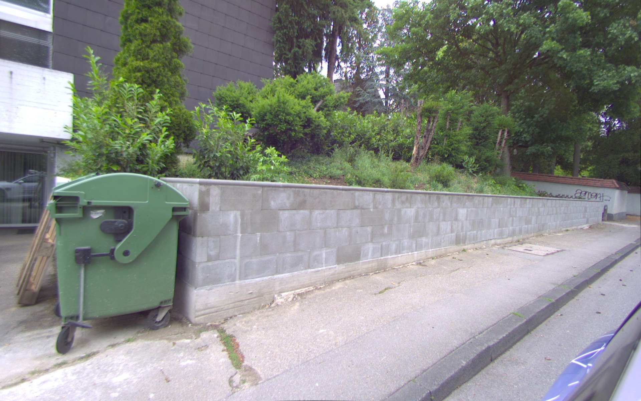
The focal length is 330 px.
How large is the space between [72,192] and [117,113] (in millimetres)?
2492

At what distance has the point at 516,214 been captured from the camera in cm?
899

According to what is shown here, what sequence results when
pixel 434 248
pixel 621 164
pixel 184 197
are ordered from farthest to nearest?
pixel 621 164 > pixel 434 248 > pixel 184 197

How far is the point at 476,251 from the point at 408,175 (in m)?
2.70

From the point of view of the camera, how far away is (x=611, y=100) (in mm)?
14664

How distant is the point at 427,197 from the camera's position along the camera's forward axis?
19.8 ft

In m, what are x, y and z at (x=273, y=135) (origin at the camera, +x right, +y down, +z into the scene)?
(-0.88, -1.22, 6.86)

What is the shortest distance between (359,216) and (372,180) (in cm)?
222

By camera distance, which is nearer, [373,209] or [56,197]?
[56,197]

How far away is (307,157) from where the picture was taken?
764cm

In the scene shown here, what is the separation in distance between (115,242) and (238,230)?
3.82 ft

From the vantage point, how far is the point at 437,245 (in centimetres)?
639

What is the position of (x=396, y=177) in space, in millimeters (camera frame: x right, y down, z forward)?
(1840, -429, 7565)

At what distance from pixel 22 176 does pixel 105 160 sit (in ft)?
22.3

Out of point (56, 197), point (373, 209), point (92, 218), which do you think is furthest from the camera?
point (373, 209)

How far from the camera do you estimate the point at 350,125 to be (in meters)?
10.1

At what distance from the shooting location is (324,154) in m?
8.78

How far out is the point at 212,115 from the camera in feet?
16.4

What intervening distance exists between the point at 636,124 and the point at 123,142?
27729mm

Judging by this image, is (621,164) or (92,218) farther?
(621,164)

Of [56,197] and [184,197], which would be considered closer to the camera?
[56,197]

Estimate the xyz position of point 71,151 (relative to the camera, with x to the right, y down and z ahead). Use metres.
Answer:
(-3.04, -0.54, 4.12)

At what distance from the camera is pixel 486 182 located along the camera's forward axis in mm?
11452
